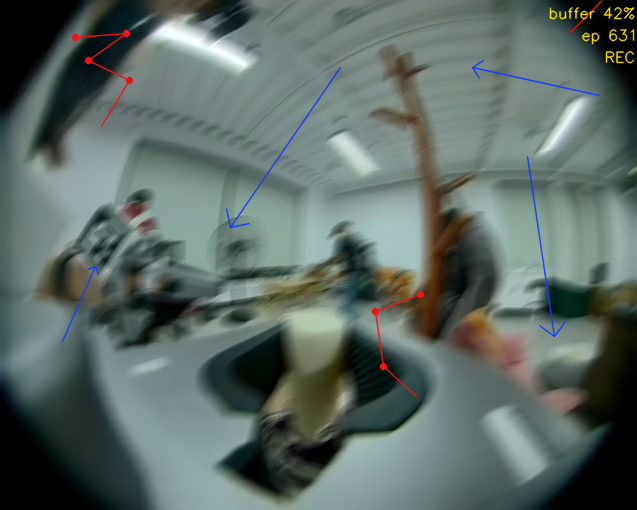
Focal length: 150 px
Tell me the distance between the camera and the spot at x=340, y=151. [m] 2.44
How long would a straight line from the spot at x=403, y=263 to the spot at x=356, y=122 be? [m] 2.68
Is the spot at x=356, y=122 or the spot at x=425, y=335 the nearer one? spot at x=425, y=335
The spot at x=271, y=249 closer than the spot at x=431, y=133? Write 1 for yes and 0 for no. 0
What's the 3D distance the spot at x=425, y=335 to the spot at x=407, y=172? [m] 3.49
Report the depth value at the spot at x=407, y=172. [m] 2.70
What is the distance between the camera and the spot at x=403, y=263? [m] 2.90
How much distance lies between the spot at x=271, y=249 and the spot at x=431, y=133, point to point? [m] 3.53
